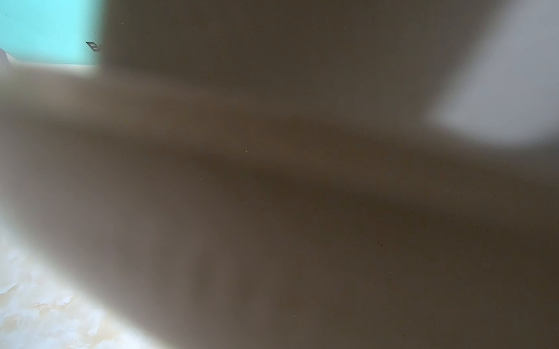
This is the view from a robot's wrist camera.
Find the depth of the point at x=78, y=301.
about 20.8 cm
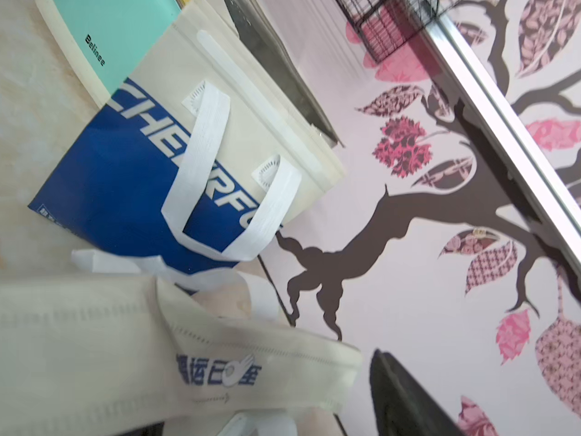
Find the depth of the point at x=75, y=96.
about 41.1 cm
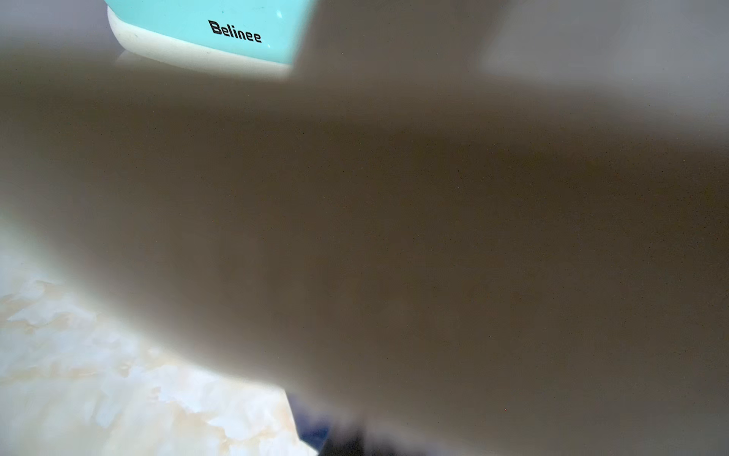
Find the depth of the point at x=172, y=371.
about 19.2 cm
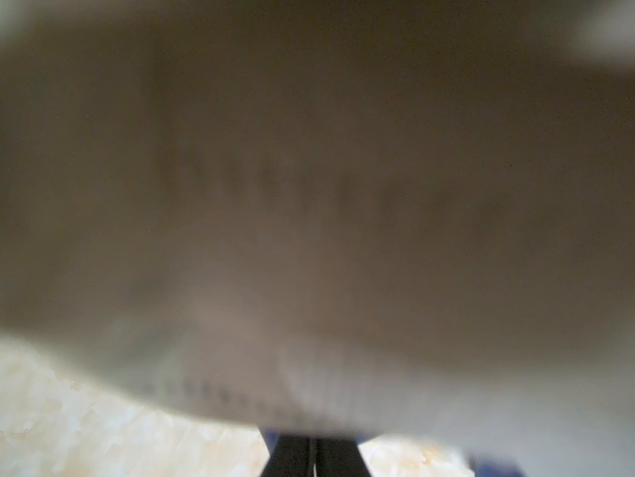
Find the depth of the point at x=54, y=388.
about 20.1 cm
